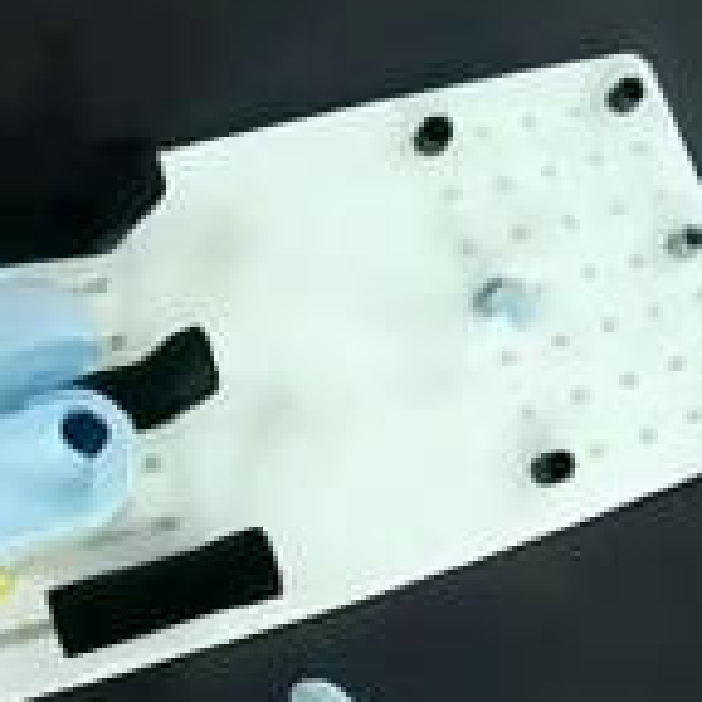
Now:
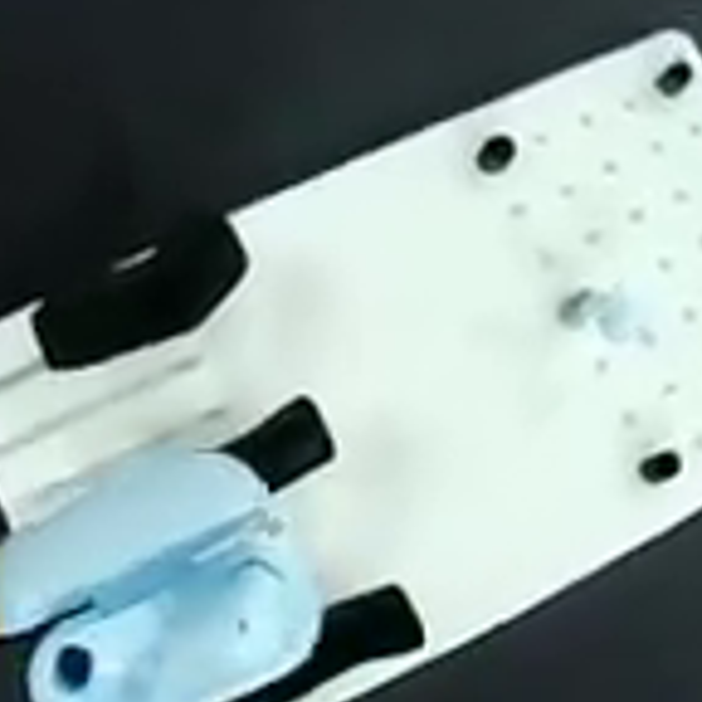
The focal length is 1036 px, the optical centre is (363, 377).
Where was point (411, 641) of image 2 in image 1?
[269, 591]
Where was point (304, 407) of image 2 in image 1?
[195, 336]
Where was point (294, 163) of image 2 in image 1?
[235, 114]
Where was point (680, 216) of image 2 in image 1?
[612, 228]
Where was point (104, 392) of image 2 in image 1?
[6, 300]
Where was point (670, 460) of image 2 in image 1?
[563, 462]
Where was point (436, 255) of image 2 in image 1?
[358, 223]
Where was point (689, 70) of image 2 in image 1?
[642, 91]
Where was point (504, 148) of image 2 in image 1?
[442, 132]
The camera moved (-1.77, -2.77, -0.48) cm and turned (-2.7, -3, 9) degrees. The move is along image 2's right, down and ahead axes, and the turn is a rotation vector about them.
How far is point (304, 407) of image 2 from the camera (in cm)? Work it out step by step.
Same point in image 1: (195, 336)
Lens distortion: small
With the camera's turn undone = (195, 336) rotated by (2.7, 3, -9) degrees = (242, 310)
Parallax in y = 310 − 407 = -97 px
Pixels from centre = 310 − 377 = -67 px
Depth = (focal length × move down − pixels from centre × move ahead) / parallax = (1036 × (-2.77) − (-67) × (-0.48)) / (-97) = (-2869.72 − 32.16) / (-97) = -2901.88 / (-97) = 29.9 cm
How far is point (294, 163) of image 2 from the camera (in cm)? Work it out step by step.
Same point in image 1: (235, 114)
Lens distortion: too large to triangulate
Estimated depth ≈ 35.2 cm
